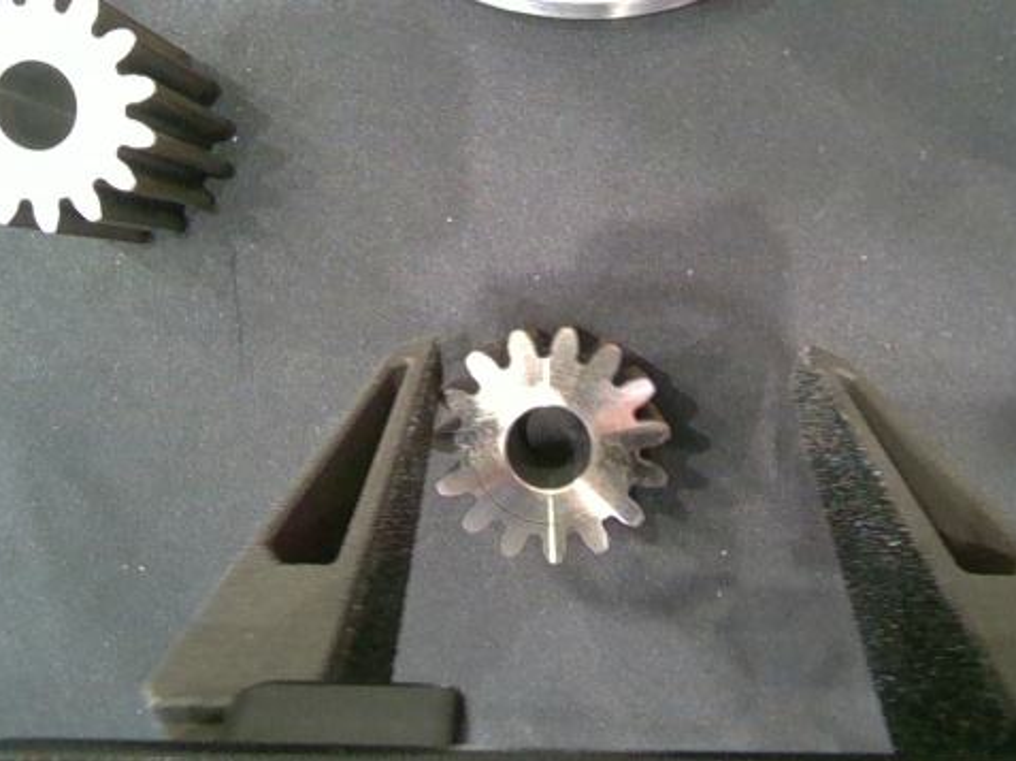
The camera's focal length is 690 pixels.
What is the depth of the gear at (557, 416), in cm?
12.3
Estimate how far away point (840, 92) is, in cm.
13.5
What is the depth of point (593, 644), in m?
0.15
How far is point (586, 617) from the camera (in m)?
0.15
